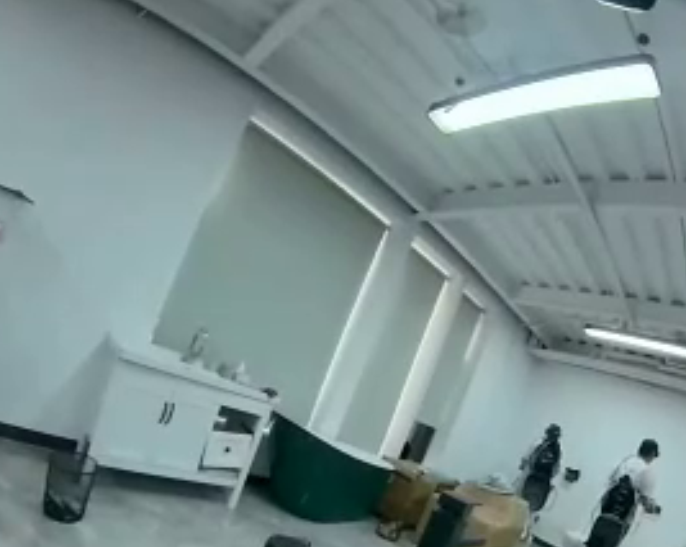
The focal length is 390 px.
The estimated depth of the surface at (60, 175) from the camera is 2.1 meters.
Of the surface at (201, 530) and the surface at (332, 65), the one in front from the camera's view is the surface at (201, 530).
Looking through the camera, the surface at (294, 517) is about 2.4 meters away.
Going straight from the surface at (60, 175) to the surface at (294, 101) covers 1.6 meters.
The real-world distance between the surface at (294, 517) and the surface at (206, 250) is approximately 2.0 meters.
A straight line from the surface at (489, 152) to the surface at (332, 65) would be 1.2 meters long.
